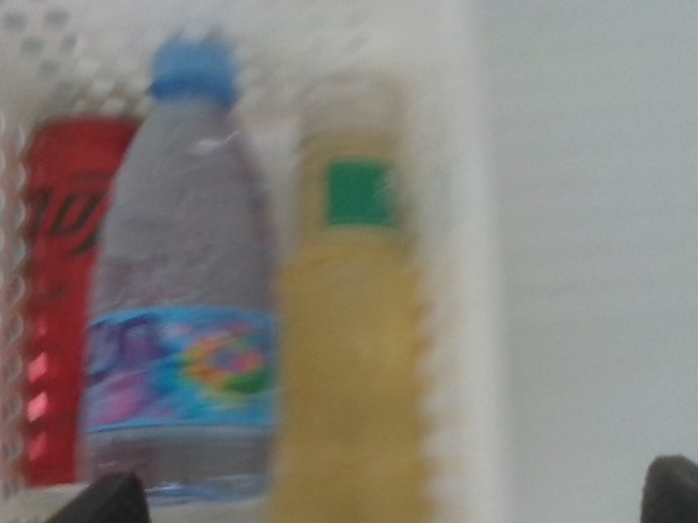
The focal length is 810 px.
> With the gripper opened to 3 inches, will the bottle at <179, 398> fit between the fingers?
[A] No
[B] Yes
B
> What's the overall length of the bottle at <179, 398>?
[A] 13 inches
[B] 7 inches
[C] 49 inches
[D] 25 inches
B
